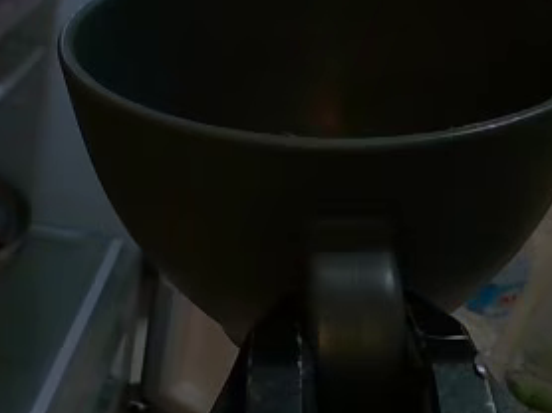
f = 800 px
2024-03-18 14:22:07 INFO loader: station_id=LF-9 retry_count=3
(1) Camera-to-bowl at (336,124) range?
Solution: 19.5 cm
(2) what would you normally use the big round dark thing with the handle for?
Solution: It's normally used for holding drinks or food.
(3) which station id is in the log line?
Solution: LF-9
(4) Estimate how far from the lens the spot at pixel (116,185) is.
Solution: 12.6 cm
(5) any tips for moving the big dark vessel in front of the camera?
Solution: Keep it upright and grip it firmly.
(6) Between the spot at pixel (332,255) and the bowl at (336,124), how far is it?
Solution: 9.8 cm
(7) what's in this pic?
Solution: A dim close-up of a large dark cup or bowl with a handle at the gripper, with a blurry glass-like surface on the left and some unclear clutter on the right.
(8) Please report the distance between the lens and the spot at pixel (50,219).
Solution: 85.0 cm
